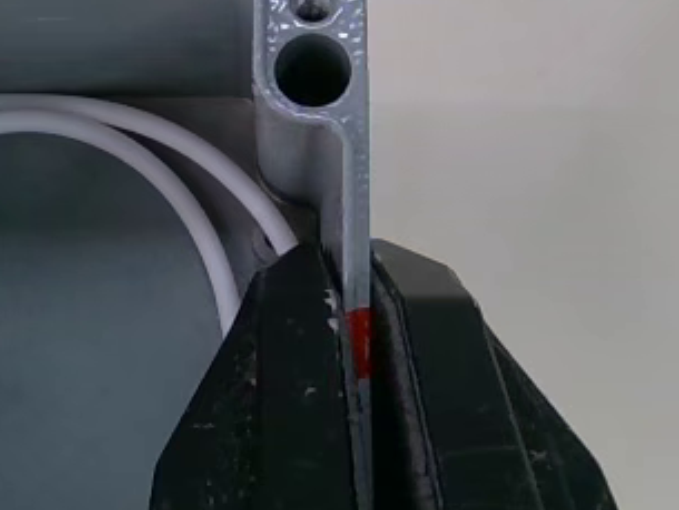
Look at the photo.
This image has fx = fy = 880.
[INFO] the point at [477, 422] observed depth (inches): 2.7
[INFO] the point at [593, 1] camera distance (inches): 5.5
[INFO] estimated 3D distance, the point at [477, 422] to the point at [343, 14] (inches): 1.6
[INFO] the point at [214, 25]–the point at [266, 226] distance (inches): 1.0
